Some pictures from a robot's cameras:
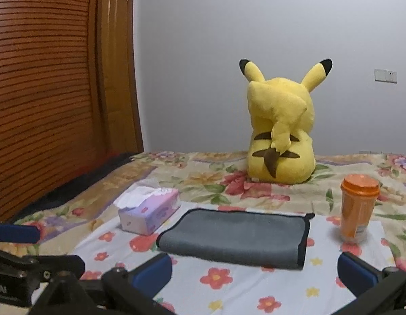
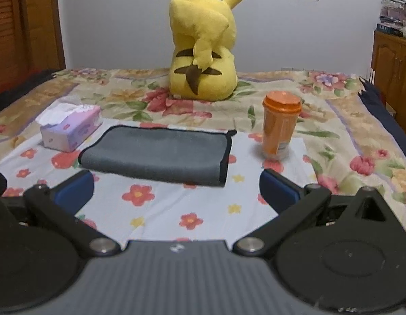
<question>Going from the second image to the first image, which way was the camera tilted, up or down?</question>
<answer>up</answer>
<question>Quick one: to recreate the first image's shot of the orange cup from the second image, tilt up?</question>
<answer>yes</answer>
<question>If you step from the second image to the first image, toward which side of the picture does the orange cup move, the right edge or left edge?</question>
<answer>right edge</answer>
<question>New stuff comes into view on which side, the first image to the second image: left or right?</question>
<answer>right</answer>
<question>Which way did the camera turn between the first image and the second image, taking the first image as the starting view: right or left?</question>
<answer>right</answer>
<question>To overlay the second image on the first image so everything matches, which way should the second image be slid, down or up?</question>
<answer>down</answer>
